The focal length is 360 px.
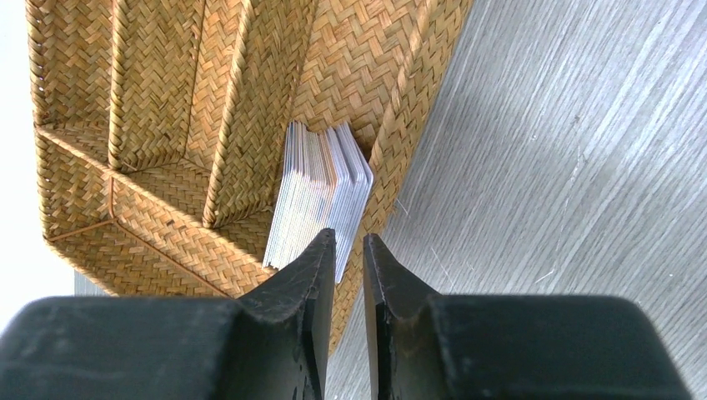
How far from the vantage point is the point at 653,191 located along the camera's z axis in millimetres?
169

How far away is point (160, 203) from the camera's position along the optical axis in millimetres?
217

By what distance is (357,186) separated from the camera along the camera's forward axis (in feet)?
0.494

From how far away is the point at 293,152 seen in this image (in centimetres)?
18.3

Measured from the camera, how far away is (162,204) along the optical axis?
0.216 metres

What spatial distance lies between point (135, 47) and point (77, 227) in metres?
0.189

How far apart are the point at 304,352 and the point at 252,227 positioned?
0.166m

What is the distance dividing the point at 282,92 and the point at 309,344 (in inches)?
6.67

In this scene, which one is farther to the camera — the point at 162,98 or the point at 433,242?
the point at 162,98

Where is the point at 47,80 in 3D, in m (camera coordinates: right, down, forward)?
(-0.213, -0.084, 0.247)

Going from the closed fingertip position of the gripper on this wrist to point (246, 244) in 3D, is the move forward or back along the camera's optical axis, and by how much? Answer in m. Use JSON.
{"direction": "forward", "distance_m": 0.060}

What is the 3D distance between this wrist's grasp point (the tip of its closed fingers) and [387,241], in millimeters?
87

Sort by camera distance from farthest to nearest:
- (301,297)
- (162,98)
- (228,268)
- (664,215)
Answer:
(228,268)
(162,98)
(664,215)
(301,297)

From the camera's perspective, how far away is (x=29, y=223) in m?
0.363

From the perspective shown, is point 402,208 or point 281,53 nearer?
point 281,53

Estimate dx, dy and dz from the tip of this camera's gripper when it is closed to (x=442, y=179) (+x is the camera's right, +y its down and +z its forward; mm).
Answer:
(53, -29, 59)

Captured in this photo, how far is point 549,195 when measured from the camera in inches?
7.40

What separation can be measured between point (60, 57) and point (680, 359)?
420 millimetres

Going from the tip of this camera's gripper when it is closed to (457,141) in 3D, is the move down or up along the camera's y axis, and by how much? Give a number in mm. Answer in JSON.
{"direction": "up", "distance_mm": 50}

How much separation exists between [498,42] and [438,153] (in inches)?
2.48

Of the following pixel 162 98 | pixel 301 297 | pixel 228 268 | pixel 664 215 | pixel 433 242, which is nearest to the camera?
pixel 301 297

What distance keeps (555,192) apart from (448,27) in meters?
0.100

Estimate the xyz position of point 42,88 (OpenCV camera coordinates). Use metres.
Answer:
(-0.216, -0.078, 0.247)

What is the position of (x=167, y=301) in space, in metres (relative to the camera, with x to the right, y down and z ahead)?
(-0.018, 0.010, 0.035)

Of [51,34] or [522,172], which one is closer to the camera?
[522,172]

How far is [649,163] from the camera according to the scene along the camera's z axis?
0.167 meters

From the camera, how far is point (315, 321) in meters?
0.087
